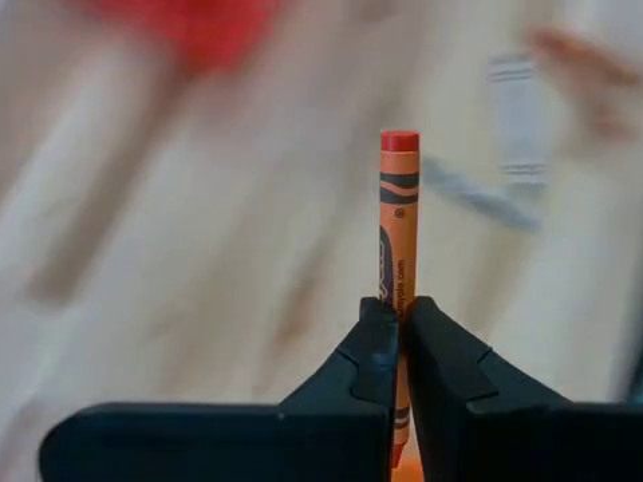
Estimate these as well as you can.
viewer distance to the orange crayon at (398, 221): 9.1 cm
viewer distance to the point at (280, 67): 24.4 cm
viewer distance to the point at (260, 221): 23.3 cm
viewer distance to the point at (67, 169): 21.5 cm
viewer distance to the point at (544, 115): 28.5 cm
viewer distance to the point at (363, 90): 25.5 cm
